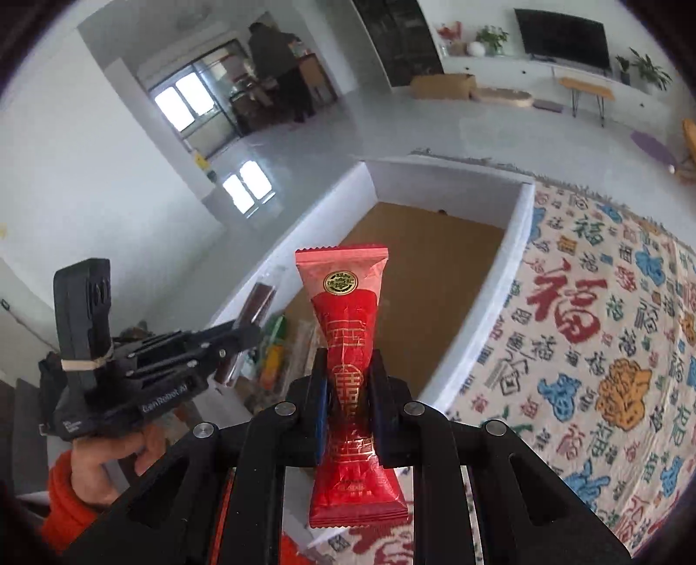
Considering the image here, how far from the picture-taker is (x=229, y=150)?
3.510 meters

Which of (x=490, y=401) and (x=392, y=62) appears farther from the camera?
(x=392, y=62)

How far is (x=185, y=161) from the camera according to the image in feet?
7.717

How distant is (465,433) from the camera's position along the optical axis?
0.069m

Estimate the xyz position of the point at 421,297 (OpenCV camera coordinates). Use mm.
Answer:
(101, 13, 344)

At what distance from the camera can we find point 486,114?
1.671m

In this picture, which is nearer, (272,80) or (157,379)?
(157,379)

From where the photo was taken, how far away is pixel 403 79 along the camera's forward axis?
2366 millimetres

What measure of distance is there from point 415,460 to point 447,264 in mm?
329

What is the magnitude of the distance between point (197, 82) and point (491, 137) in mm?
3959

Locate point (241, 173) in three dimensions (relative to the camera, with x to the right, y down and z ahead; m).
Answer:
(-1.195, -1.327, 2.748)

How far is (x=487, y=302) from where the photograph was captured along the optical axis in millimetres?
209

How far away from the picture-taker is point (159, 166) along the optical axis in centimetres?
133.7

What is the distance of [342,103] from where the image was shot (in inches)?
121.68

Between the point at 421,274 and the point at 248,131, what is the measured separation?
4.357 m

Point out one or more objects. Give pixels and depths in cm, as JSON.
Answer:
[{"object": "red snack packet", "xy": [348, 313], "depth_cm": 11.3}]

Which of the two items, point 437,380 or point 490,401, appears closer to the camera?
point 437,380

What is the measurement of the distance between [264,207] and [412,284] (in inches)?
75.85
